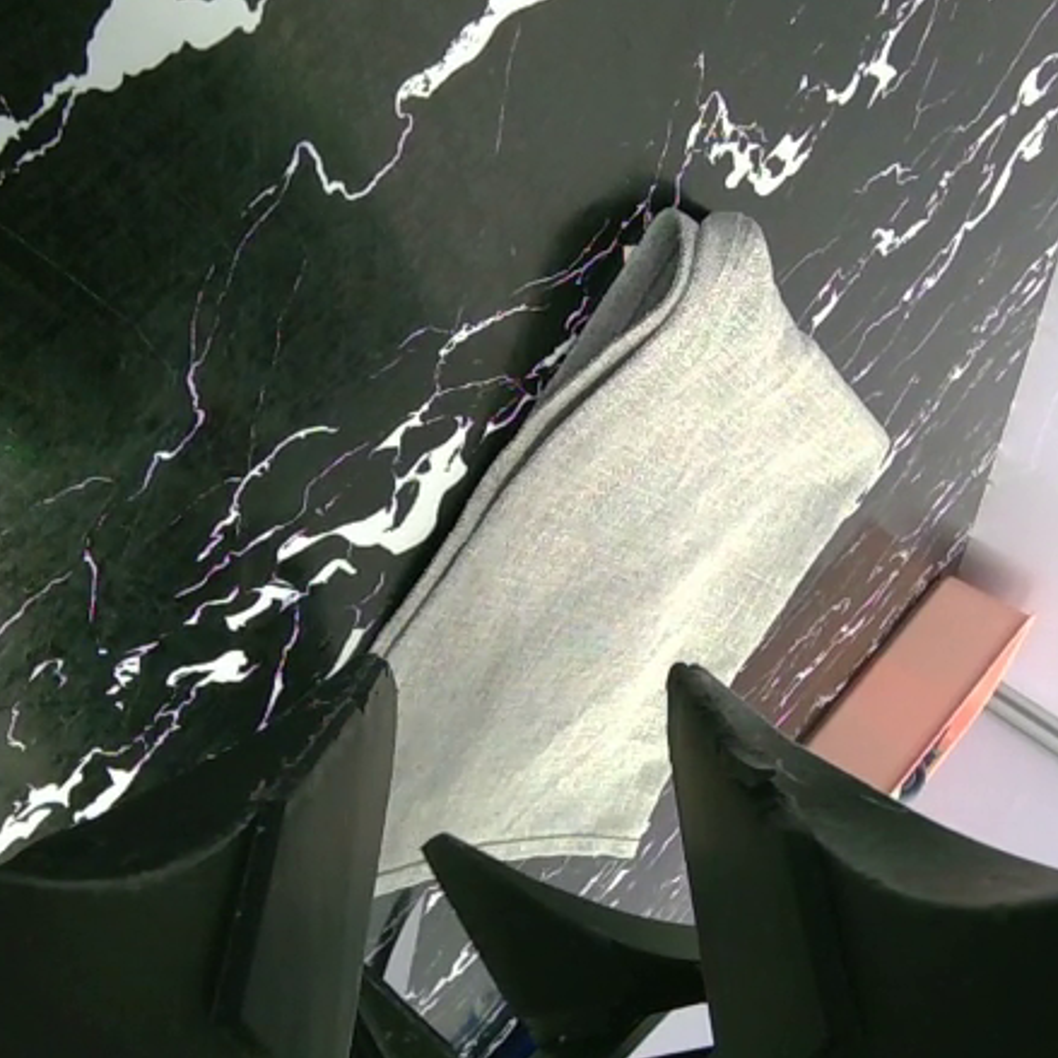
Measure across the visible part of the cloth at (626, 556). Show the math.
Real size ≈ 24.4 cm
Edges: (417, 881), (784, 312)
Size in the image = √((784 − 417)² + (881 − 312)²) = 677 px
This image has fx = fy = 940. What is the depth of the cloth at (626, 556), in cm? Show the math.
Distance = focal length × real size / size in the image = 940 × 24.4 / 677 = 33.9 cm
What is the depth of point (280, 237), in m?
0.169
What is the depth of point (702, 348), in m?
0.270
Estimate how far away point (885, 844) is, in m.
0.075
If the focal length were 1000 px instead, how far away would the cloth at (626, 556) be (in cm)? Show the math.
Distance = focal length × real size / size in the image = 1000 × 24.4 / 677 = 36.0 cm
